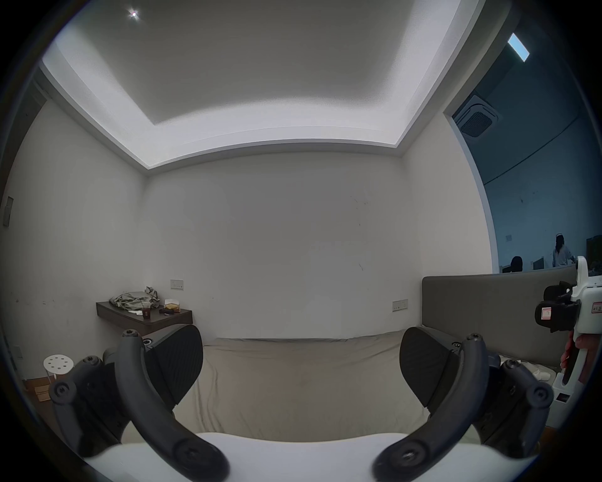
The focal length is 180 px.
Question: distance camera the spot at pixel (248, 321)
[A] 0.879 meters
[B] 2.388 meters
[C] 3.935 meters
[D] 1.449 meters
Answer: D

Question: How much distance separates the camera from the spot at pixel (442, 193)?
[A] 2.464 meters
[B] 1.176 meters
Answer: B

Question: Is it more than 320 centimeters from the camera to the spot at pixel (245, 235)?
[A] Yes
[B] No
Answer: B

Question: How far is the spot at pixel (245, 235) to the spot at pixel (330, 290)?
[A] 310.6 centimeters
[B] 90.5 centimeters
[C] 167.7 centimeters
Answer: B

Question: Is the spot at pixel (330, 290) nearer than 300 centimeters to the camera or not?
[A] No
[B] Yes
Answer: B

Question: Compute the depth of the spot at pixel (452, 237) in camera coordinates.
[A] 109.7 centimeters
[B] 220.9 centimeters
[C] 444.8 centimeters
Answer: A

